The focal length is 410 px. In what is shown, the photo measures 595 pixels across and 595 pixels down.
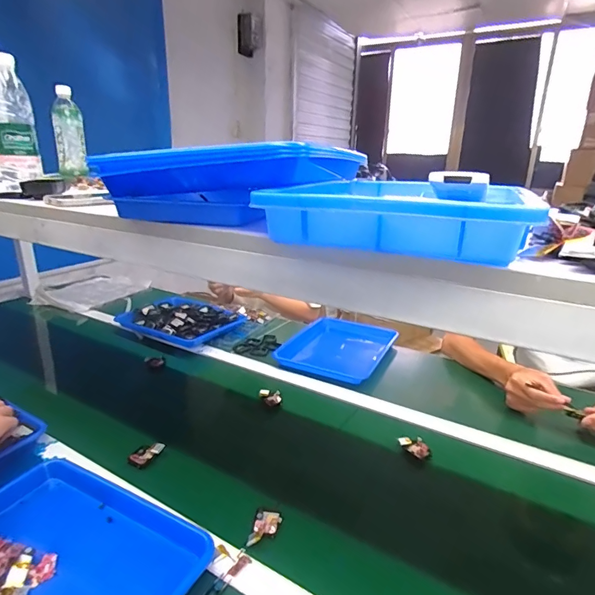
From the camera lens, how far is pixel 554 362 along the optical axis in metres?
1.03

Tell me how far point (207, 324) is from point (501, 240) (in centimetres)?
94.7

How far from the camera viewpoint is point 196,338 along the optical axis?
107.3 cm

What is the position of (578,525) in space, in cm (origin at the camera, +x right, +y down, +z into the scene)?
(64.3, 52.1, 94.4)

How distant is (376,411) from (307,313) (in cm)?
58.2

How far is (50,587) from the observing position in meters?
0.48

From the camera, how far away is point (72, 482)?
620mm

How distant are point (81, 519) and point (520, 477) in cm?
72.8

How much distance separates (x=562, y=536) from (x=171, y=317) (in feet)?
3.64

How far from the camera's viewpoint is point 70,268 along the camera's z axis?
2.06 meters

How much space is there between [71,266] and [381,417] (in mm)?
1814

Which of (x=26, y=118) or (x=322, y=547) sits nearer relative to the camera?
(x=322, y=547)

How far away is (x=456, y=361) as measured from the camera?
1.00m

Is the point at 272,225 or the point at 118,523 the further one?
the point at 118,523

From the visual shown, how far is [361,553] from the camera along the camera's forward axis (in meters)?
0.55

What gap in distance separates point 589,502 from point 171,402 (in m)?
1.91

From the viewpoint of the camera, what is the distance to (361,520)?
738 millimetres

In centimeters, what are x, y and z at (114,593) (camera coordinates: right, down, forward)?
(-21.4, 34.7, 48.3)

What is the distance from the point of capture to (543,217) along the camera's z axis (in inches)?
10.74

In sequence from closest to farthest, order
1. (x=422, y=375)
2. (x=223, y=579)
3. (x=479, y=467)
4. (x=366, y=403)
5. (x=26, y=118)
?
1. (x=223, y=579)
2. (x=26, y=118)
3. (x=479, y=467)
4. (x=366, y=403)
5. (x=422, y=375)

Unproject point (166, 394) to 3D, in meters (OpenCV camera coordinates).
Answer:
(-0.681, 0.504, 2.151)

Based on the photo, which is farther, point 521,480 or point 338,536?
point 521,480

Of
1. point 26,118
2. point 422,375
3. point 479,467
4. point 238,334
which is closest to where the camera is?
point 26,118
